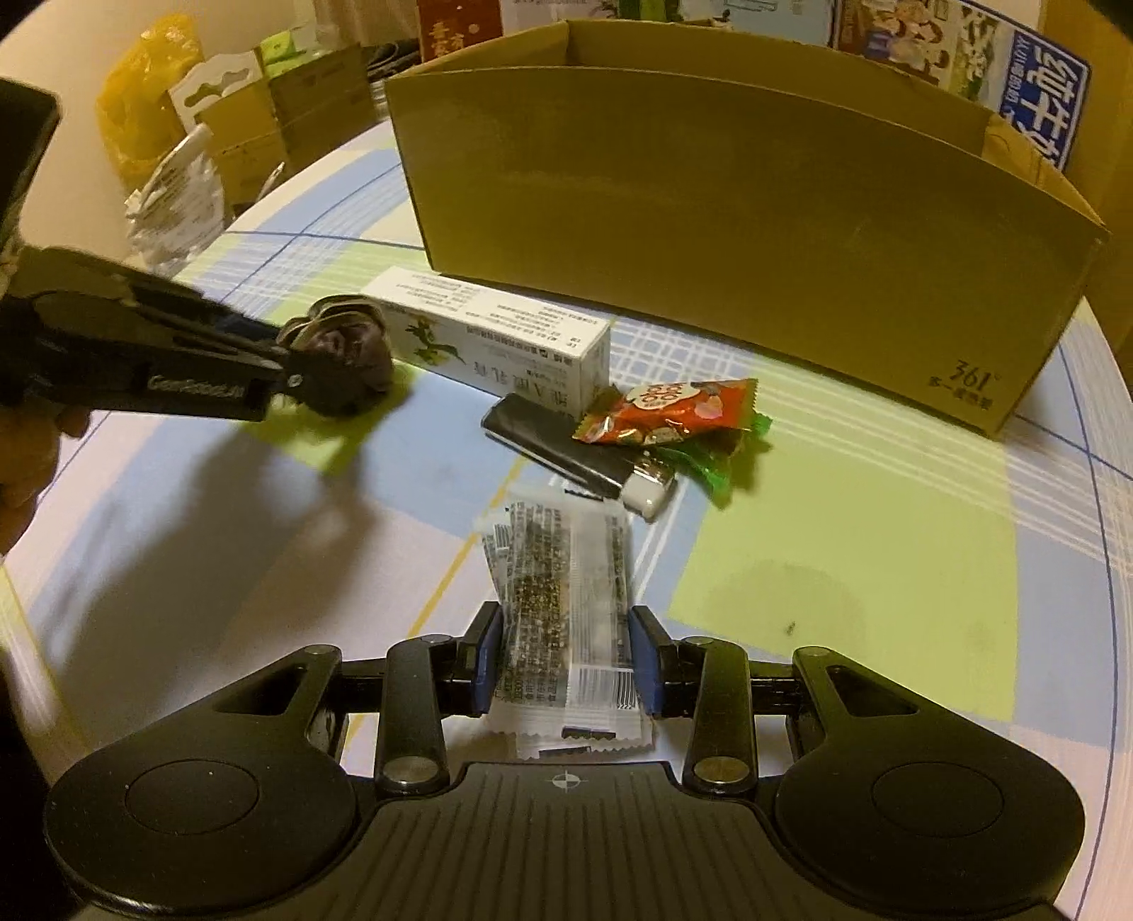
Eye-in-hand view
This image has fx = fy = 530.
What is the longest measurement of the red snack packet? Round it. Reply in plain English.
3 inches end to end.
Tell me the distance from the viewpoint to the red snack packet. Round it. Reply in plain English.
That's 8 inches.
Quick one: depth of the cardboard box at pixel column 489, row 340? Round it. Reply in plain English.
Roughly 8 inches from the viewpoint.
